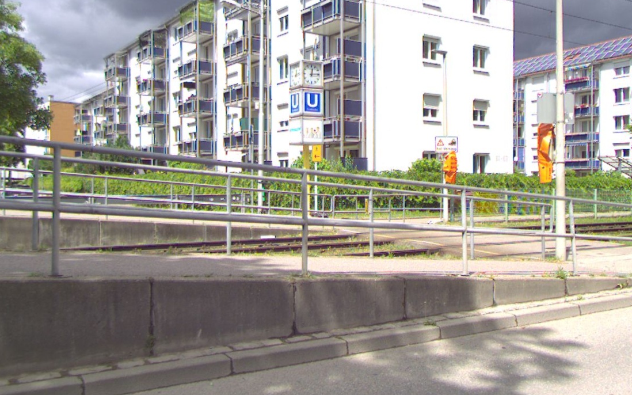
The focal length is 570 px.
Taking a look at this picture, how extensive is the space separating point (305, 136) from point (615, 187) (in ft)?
55.8

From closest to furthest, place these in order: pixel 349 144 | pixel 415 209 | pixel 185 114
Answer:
1. pixel 415 209
2. pixel 349 144
3. pixel 185 114

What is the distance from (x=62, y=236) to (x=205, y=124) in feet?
102

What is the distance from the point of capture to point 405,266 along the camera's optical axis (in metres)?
6.03

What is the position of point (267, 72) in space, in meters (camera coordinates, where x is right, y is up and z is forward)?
(-2.99, 7.42, 34.52)

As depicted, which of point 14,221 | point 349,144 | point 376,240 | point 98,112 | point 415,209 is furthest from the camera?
point 98,112

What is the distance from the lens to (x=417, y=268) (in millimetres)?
6171

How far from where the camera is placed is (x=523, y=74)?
69827 mm

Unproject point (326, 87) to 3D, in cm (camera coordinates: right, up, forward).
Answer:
(54, 552, 2953)

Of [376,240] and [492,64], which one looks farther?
[492,64]

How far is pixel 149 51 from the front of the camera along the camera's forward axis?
47.7m

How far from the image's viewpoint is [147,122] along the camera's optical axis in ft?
166

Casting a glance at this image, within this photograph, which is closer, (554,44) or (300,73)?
(554,44)

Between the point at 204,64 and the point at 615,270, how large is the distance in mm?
36407

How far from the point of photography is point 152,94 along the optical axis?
169ft

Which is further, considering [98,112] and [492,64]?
[98,112]

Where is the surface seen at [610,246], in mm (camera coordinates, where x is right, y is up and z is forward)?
(5705, -910, 11186)

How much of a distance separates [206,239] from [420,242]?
181 inches

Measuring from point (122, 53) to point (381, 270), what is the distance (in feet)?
197

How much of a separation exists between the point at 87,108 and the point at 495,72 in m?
61.8

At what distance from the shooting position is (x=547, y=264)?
7.55 meters

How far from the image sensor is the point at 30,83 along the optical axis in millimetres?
31146

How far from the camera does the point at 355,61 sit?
88.5 ft
